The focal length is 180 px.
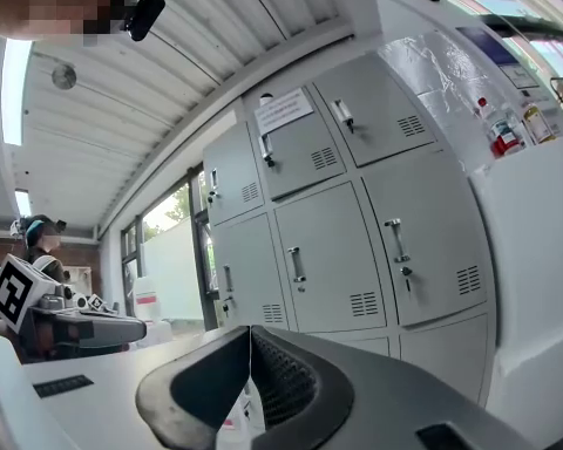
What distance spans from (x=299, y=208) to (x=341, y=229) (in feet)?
0.485

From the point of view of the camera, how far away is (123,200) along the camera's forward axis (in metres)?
2.211

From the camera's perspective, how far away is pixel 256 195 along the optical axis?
0.652 metres

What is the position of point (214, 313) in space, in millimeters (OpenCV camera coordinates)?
(-669, 902, 1582)

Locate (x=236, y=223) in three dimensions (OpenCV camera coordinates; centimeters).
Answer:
(-17.6, -0.8, 67.5)

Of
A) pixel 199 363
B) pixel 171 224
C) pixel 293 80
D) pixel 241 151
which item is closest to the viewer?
pixel 199 363

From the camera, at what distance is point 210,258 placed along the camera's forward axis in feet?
5.683

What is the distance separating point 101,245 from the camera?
2854 mm

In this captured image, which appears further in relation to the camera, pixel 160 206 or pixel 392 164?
pixel 160 206

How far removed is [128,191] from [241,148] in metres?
2.504

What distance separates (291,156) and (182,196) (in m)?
1.987

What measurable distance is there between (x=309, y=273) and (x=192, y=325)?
1935 mm

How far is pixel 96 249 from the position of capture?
9.050 feet

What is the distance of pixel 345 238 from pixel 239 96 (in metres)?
1.599

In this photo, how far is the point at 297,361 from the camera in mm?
67

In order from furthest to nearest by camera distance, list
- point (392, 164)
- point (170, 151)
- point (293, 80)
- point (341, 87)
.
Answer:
point (170, 151)
point (293, 80)
point (341, 87)
point (392, 164)

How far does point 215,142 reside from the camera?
80.5cm

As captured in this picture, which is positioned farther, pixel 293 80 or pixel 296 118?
pixel 293 80

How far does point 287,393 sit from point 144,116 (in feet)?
7.375

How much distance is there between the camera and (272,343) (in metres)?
0.085

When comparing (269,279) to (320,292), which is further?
(269,279)

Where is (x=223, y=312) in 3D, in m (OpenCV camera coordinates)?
(-0.231, 0.357, 0.645)

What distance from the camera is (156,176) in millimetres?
1887
